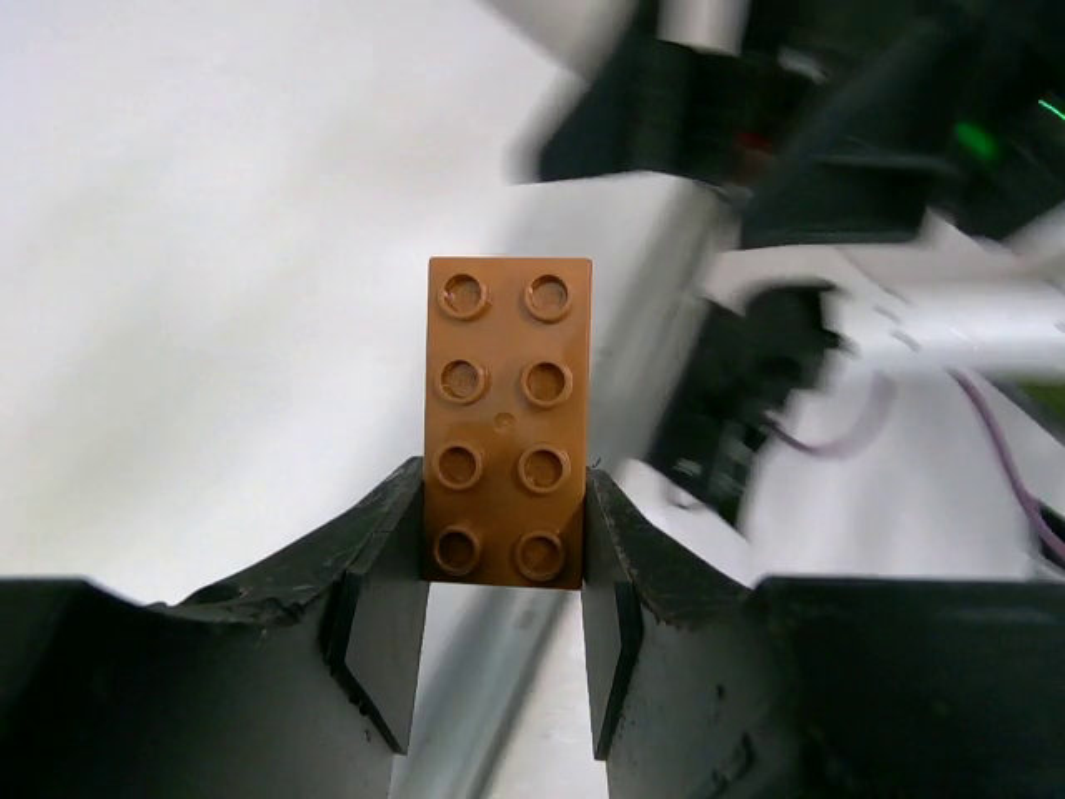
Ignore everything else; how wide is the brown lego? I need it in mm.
I'd say 31 mm.
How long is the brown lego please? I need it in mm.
Looks like 62 mm.
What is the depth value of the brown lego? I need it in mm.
It's roughly 126 mm from the lens.
